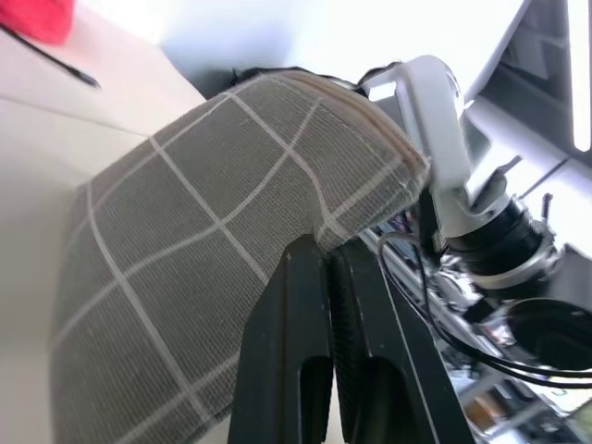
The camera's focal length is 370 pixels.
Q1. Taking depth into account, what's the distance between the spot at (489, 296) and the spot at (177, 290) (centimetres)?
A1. About 24.1 cm apart.

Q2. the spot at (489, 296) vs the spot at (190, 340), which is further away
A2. It's the spot at (489, 296).

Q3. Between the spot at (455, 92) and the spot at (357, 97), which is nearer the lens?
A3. The spot at (357, 97) is nearer the lens.

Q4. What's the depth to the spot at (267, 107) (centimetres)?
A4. I'd estimate 13.9 cm.

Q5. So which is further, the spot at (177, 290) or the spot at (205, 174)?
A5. It's the spot at (205, 174).

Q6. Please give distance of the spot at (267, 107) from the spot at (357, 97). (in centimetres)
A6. Somewhere around 4.0 cm.

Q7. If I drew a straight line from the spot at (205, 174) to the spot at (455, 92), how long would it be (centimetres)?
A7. It's about 10.9 cm.

